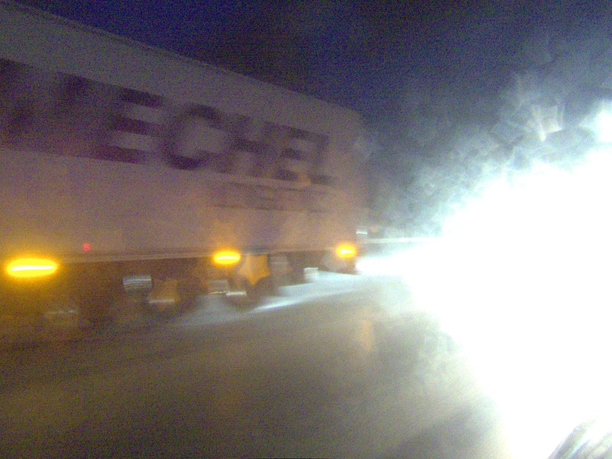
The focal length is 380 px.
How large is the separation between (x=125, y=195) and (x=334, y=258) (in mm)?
4236

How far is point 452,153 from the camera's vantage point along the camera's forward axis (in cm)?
6331

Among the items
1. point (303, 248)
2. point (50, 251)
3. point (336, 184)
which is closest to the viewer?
point (50, 251)

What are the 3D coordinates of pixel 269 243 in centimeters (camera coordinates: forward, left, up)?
(679, 65, -25)

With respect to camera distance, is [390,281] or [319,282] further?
[390,281]

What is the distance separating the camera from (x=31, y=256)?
4419 millimetres

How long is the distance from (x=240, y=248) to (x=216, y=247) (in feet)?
1.50

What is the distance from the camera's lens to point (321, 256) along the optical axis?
25.4 ft

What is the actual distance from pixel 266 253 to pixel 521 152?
201ft

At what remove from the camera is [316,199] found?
7.68 metres

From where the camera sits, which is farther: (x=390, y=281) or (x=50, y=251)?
(x=390, y=281)

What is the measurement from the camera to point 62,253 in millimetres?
4652

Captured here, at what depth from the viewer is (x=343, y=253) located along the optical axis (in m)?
8.02

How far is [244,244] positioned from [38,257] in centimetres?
296

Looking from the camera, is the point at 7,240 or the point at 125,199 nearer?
the point at 7,240

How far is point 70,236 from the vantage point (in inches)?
183

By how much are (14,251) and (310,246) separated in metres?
4.77

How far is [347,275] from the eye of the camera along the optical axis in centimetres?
795

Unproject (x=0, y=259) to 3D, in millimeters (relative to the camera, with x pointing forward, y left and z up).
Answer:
(4204, 3484, -336)

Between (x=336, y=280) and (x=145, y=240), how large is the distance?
3.93m

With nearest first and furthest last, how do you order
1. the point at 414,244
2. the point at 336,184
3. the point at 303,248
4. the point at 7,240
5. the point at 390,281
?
the point at 7,240 → the point at 303,248 → the point at 336,184 → the point at 390,281 → the point at 414,244

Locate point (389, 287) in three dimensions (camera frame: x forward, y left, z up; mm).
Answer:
(9510, -2080, -1378)

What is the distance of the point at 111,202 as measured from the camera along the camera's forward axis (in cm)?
506
